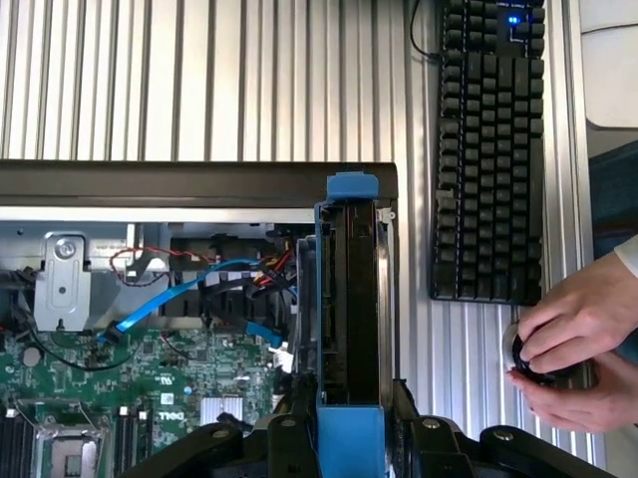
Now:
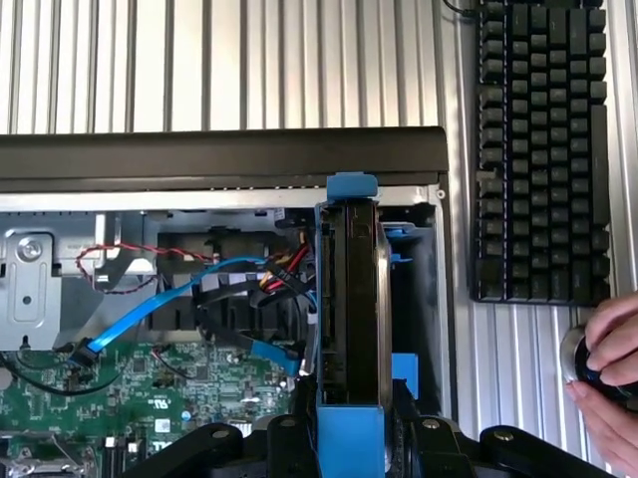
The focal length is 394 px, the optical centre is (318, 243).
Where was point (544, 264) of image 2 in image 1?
[488, 269]
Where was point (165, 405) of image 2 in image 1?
[170, 382]
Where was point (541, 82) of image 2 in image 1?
[490, 118]
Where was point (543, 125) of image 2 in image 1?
[491, 154]
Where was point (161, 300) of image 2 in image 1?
[175, 292]
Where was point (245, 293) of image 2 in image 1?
[240, 288]
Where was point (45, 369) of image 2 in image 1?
[68, 350]
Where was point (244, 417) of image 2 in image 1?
[237, 392]
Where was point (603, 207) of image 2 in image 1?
[537, 223]
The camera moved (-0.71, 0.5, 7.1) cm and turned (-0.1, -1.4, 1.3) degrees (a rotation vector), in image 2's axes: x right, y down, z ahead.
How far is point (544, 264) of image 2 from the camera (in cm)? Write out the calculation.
Match in image 1: (488, 269)
Lens distortion: small
Corrected for the turn = (488, 269) rotated by (0.1, 1.4, -1.3) degrees = (500, 265)
Disparity in x = 500 - 544 = -44 px
Pixels from centre = 500 - 318 = 182 px
Depth = (focal length * move right - pixels from centre * move ahead) / disparity = (394 * (-0.71) - 182 * 7.1) / (-44) = (-279.74 - 1292.2) / (-44) = -1571.94 / (-44) = 35.7 cm
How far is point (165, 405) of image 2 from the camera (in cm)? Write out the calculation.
Match in image 1: (170, 382)
Lens distortion: small
Corrected for the turn = (170, 382) rotated by (0.1, 1.4, -1.3) degrees = (184, 383)
Disparity in y = 383 - 405 = -22 px
Pixels from centre = 383 - 243 = 140 px
Depth = (focal length * move down - pixels from centre * move ahead) / disparity = (394 * 0.5 - 140 * 7.1) / (-22) = (197 - 994) / (-22) = -797 / (-22) = 36.2 cm
